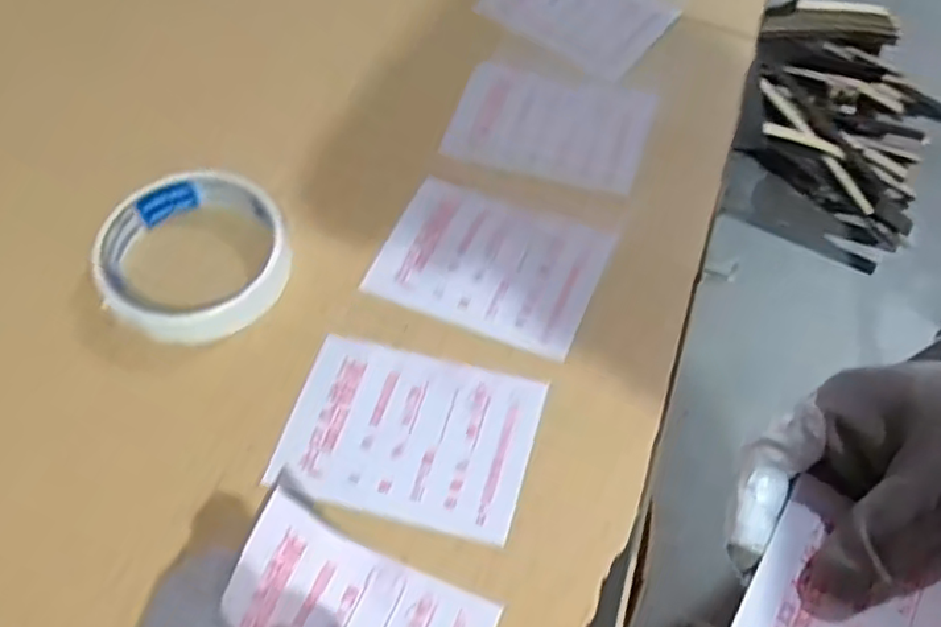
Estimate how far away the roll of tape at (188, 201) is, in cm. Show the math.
Edges: (91, 258), (292, 258)
Physical size ≈ 9.7 cm
Apparent size = 292 - 91 = 201 px
Focal length ≈ 830 px
Distance = focal length * physical size / apparent size = 830 * 9.7 / 201 = 40.1 cm
